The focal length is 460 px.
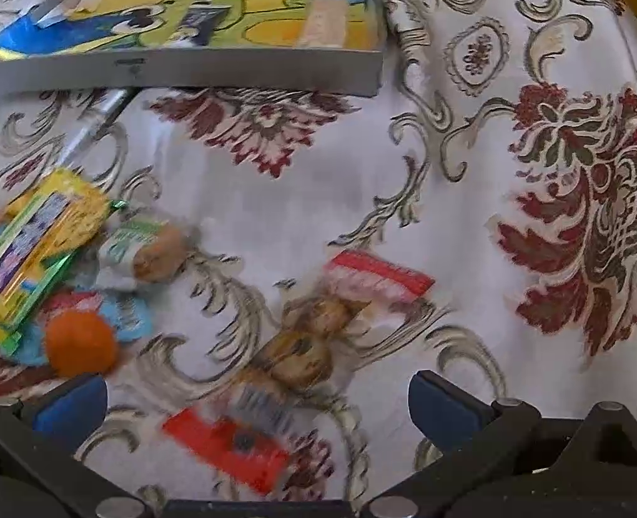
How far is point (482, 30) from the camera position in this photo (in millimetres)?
328

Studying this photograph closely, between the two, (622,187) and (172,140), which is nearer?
(622,187)

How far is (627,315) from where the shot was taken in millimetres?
161

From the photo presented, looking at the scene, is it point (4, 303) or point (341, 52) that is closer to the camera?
point (4, 303)

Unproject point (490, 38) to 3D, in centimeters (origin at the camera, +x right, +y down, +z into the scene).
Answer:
(13.7, -16.7, 31.4)

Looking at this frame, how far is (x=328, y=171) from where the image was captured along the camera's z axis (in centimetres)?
29.1

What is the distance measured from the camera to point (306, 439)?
178mm

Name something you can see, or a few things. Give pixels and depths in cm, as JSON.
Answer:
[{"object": "grey tray", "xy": [177, 72], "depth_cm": 31.6}, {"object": "small green-and-white wrapped roll", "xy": [142, 247], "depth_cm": 23.7}, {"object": "pen", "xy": [91, 135], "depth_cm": 30.2}, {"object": "orange ball-shaped snack", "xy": [80, 342], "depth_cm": 19.9}, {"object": "yellow wafer pack", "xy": [33, 257], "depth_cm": 22.7}]

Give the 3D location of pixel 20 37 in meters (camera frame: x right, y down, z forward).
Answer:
(-0.289, -0.225, 0.358)

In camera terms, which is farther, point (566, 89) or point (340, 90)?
point (340, 90)

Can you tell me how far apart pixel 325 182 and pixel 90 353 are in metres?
0.172

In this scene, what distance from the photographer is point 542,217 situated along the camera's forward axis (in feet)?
0.763

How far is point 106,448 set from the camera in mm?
175

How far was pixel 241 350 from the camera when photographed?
22.6cm

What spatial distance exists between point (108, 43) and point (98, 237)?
257mm

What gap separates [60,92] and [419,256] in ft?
1.089

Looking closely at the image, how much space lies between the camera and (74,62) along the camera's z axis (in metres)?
0.307

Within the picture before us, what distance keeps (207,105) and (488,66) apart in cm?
20.9
